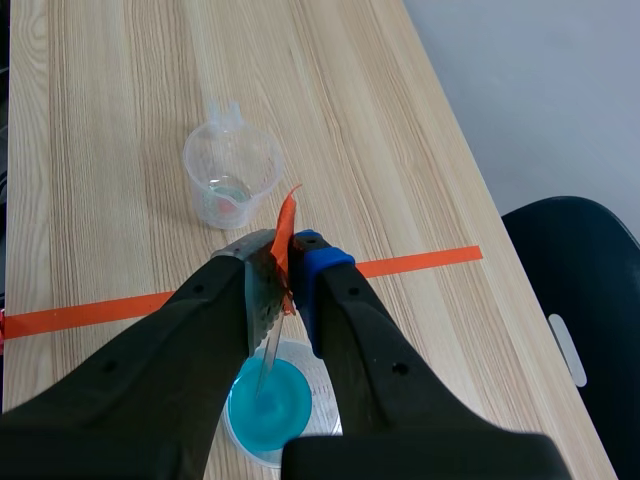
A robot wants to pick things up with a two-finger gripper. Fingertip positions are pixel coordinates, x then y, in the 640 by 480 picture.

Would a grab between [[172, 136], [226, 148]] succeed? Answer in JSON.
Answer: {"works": true}

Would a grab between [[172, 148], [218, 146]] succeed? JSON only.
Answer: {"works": true}

